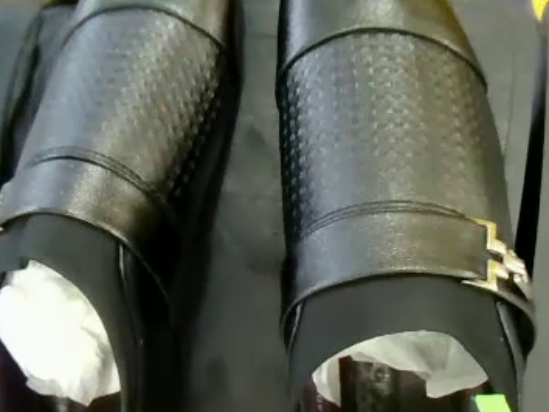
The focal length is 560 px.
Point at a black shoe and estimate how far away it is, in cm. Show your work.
Pixel: (394, 189)
Endpoints: (287, 262), (512, 256)
Size in pixels = √((512 − 287)² + (262 − 256)²) = 225 px
True size ≈ 7.1 cm
Distance = focal length × true size / size in pixels = 560 × 7.1 / 225 = 17.7 cm
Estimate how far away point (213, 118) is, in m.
0.218
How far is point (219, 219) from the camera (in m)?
0.252
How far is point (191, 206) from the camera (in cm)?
21.2
